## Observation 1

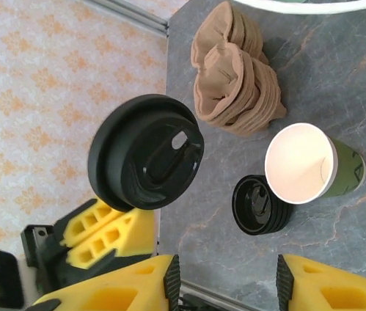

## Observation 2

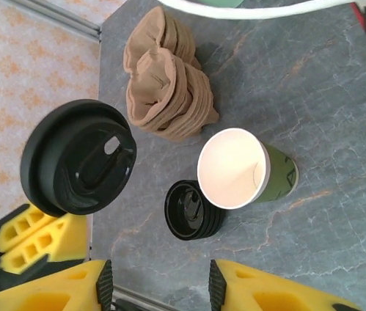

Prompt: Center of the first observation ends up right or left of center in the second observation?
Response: left

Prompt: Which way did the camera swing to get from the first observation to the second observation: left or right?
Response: right

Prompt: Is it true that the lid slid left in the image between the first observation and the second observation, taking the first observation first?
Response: yes

